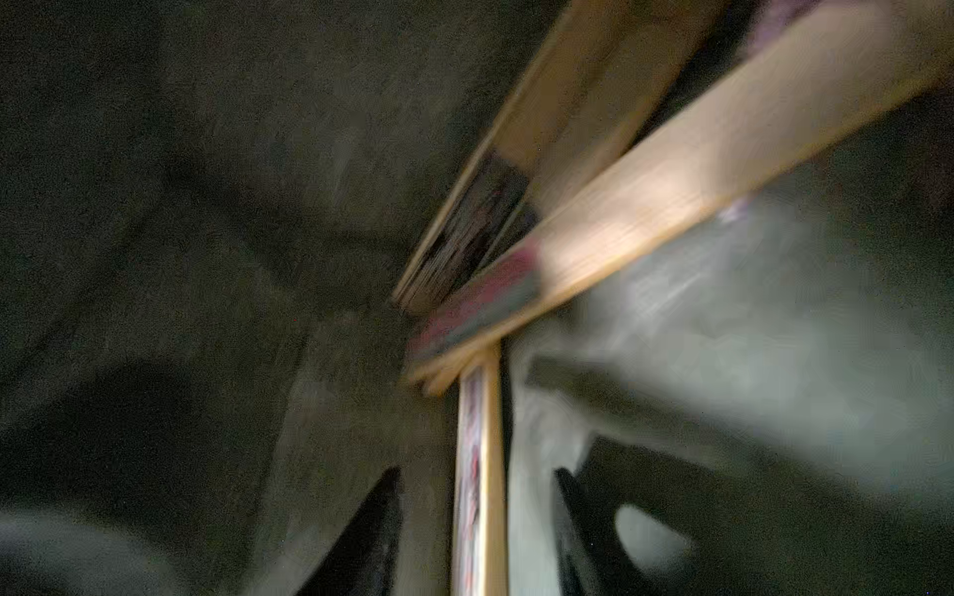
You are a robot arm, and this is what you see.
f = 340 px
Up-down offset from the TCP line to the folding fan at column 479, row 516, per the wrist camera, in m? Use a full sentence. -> In the gripper frame, the vertical correction needed to align with the folding fan is 0.047 m down.
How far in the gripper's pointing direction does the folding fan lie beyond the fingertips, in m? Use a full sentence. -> The remaining forward travel before the fingers are even with the folding fan is 0.021 m.
